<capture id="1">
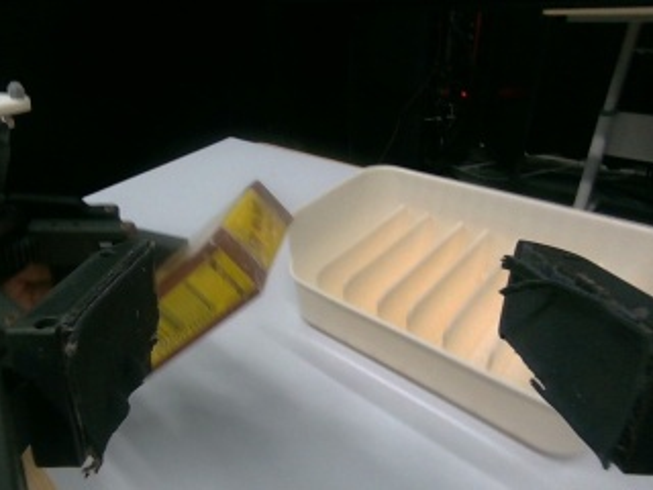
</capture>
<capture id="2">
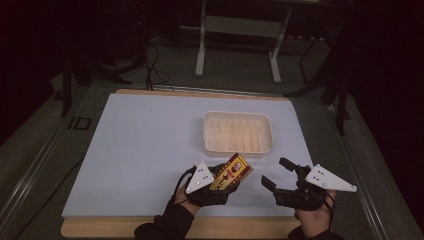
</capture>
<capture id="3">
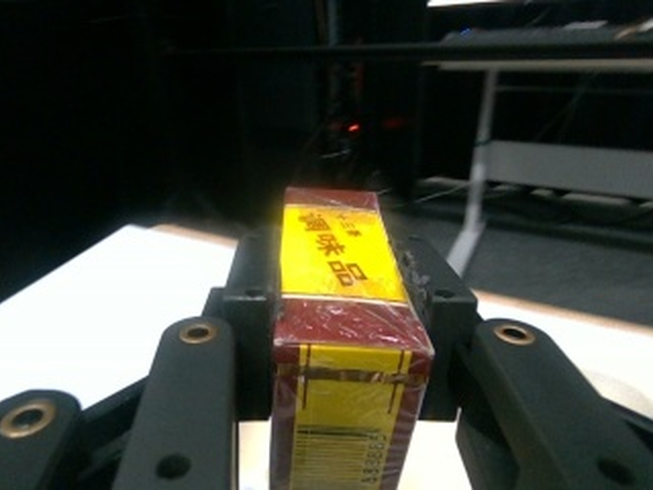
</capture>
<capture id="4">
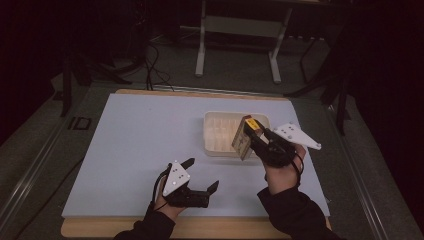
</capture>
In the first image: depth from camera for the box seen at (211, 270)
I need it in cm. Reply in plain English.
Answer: From where the picture was taken, the box seen at (211, 270) is about 13.6 centimeters away.
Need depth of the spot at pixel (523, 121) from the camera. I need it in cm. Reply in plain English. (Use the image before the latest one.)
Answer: From the lens, the spot at pixel (523, 121) is about 181.3 centimeters away.
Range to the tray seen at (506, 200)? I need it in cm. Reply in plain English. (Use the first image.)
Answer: The tray seen at (506, 200) has a depth from the camera of 35.6 centimeters.
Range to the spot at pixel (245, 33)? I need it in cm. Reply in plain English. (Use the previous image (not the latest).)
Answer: From the look of it, the spot at pixel (245, 33) is 144.1 centimeters from the camera.
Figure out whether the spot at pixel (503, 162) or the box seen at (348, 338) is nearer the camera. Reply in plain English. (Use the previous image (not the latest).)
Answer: Of the box seen at (348, 338) and the spot at pixel (503, 162), the one in front from the camera's view is the box seen at (348, 338).
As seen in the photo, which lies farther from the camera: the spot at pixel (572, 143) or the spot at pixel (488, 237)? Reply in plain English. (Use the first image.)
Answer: Between the spot at pixel (572, 143) and the spot at pixel (488, 237), the one lying at greater depth is the spot at pixel (572, 143).
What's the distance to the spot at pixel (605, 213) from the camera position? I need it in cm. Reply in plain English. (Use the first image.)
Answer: Measured from the camera, the spot at pixel (605, 213) is 178.1 centimeters away.
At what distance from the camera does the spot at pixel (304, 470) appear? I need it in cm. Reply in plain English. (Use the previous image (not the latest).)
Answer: The picture puts the spot at pixel (304, 470) at a depth of 8.4 centimeters.
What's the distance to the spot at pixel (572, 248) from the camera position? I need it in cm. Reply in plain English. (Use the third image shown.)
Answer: Measured from the camera, the spot at pixel (572, 248) is 179.8 centimeters away.
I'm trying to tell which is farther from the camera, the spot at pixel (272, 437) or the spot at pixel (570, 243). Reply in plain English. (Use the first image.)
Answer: Measured from the camera, the farther of the spot at pixel (272, 437) and the spot at pixel (570, 243) is the spot at pixel (570, 243).
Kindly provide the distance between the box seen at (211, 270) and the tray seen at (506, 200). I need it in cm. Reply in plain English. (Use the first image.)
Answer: The actual distance between the box seen at (211, 270) and the tray seen at (506, 200) is close to 28.4 centimeters.
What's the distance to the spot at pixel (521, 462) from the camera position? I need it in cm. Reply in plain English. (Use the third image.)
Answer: The spot at pixel (521, 462) lies at roughly 5.9 centimeters from the camera.
